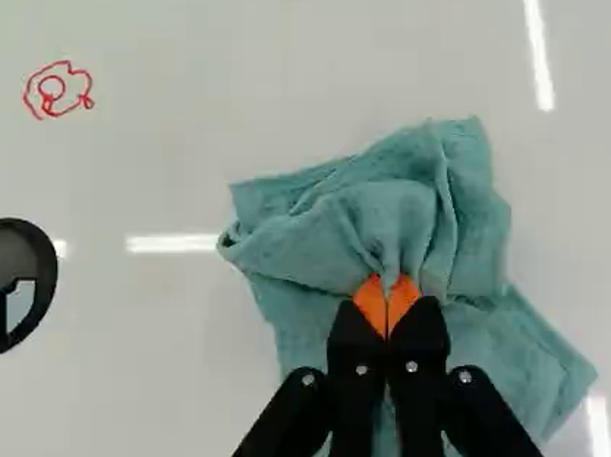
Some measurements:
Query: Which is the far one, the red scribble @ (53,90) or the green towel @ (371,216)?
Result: red scribble
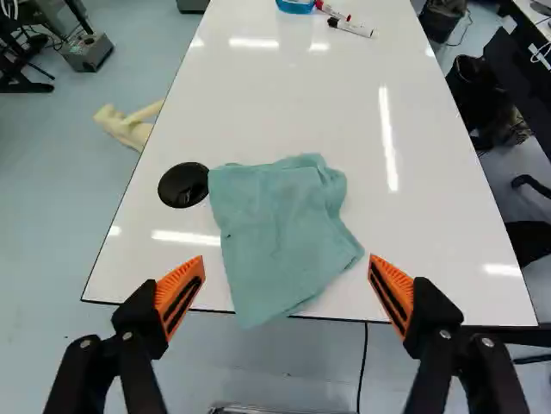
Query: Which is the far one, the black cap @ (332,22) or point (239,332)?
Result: point (239,332)
